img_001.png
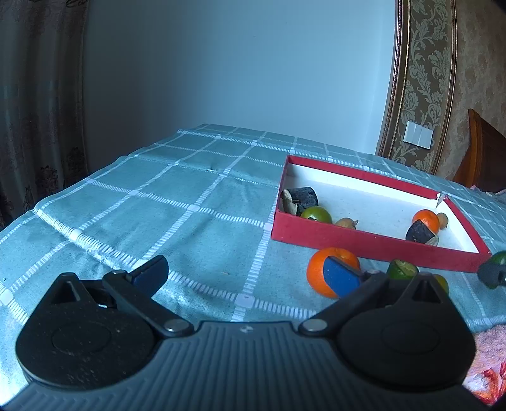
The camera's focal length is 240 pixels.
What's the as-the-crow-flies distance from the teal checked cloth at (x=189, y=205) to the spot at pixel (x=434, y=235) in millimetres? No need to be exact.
295 mm
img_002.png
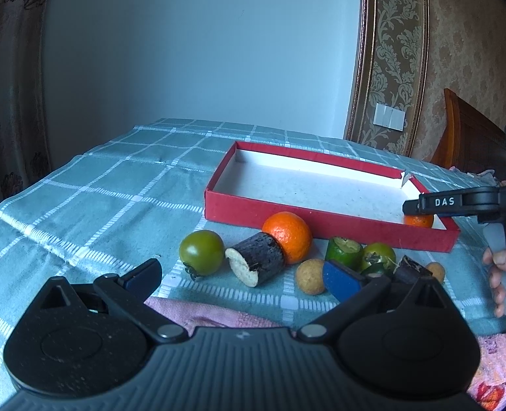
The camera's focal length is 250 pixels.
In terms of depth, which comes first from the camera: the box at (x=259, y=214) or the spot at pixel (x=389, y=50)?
the box at (x=259, y=214)
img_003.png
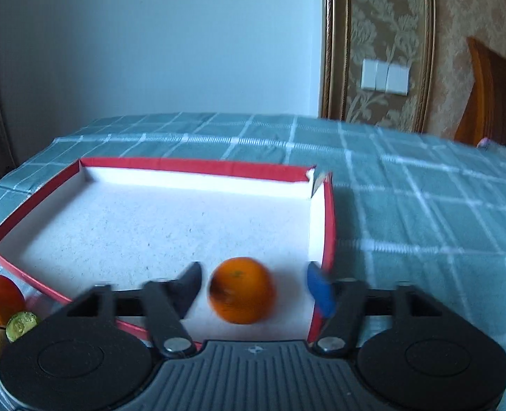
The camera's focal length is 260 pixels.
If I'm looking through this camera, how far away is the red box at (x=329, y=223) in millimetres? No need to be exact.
196 mm
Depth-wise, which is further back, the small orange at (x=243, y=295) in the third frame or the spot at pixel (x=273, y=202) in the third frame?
the spot at pixel (x=273, y=202) in the third frame
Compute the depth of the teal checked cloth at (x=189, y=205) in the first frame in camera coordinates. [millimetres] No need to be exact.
276 mm
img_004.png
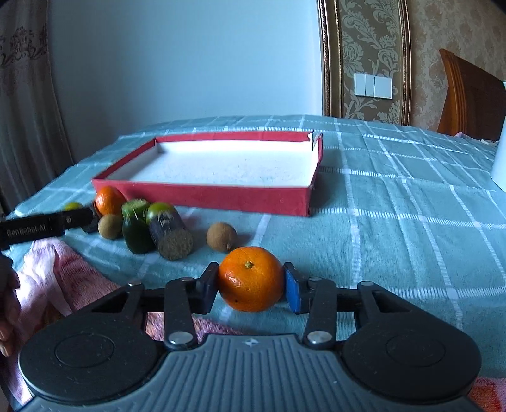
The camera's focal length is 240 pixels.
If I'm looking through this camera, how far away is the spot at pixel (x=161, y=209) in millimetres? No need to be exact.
223 mm
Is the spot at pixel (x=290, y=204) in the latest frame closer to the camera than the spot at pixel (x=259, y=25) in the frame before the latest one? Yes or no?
yes
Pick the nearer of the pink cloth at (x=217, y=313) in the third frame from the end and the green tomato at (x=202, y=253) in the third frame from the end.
the pink cloth
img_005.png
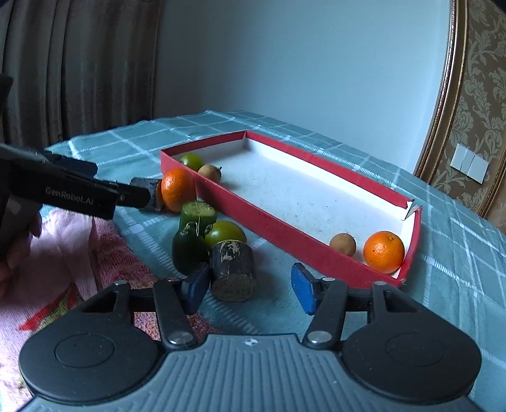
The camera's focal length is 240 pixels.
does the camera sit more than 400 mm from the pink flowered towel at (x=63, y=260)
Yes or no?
no
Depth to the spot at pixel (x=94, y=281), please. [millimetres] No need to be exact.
139 mm
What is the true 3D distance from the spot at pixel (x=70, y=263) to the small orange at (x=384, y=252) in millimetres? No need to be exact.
277 mm
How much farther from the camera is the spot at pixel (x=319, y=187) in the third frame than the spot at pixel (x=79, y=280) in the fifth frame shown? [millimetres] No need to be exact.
119 mm
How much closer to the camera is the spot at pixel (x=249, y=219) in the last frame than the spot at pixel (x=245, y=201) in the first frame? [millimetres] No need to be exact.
74 mm
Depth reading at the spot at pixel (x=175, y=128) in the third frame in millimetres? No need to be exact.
496 mm
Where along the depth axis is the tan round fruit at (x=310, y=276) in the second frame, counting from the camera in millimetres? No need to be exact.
171 mm
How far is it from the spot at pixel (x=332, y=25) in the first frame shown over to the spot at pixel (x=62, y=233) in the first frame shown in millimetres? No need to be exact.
995 mm
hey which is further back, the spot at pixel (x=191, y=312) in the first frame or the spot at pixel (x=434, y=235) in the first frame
the spot at pixel (x=434, y=235) in the first frame
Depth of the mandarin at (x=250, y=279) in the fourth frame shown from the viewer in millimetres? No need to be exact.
118 mm
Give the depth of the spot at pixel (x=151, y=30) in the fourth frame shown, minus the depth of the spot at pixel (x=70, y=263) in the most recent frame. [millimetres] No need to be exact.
547 mm
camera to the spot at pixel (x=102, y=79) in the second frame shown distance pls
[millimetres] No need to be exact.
692 mm
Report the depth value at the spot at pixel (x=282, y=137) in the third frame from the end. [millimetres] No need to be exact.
439 mm
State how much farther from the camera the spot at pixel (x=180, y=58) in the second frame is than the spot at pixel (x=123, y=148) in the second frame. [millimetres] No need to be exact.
306 mm
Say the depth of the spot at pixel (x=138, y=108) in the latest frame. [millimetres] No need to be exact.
1032 mm
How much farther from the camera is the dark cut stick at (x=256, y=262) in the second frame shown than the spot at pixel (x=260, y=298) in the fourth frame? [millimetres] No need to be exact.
49 mm
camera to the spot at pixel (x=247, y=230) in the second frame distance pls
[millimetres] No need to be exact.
242 mm
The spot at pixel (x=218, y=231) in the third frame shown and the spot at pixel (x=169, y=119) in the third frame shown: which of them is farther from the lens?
the spot at pixel (x=169, y=119) in the third frame shown
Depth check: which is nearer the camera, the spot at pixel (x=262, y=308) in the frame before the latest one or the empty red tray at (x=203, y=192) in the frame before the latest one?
the spot at pixel (x=262, y=308) in the frame before the latest one
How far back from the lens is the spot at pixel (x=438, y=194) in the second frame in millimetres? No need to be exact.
195 mm
